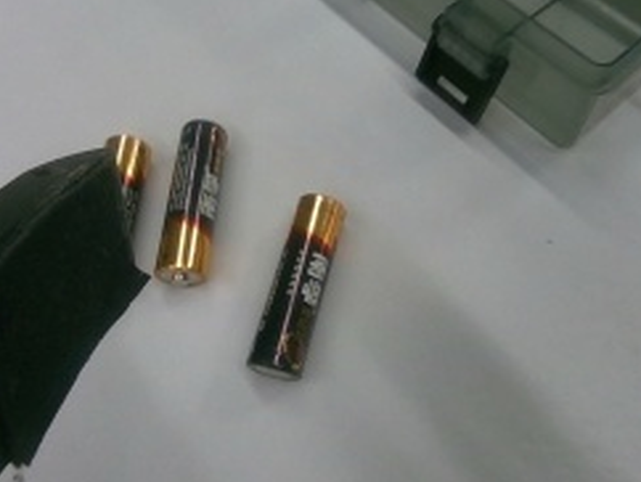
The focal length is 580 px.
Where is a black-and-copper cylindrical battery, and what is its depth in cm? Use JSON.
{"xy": [276, 358], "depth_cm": 14.1}
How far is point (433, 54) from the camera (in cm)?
18.4
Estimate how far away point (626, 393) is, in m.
0.15
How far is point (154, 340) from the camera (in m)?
0.16
